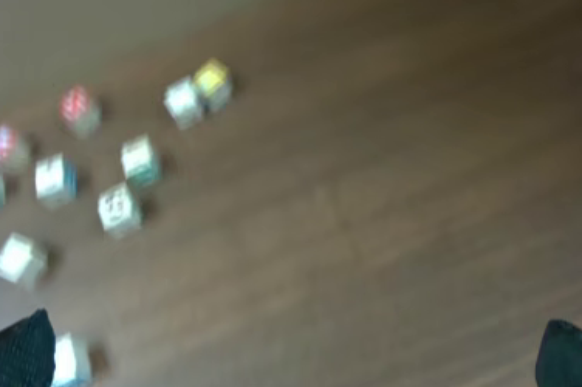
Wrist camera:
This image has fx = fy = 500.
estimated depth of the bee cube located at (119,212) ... 50.1 cm.
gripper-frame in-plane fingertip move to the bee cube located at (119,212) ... 17.8 cm to the left / 18.6 cm down.
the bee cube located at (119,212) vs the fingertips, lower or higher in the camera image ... Higher.
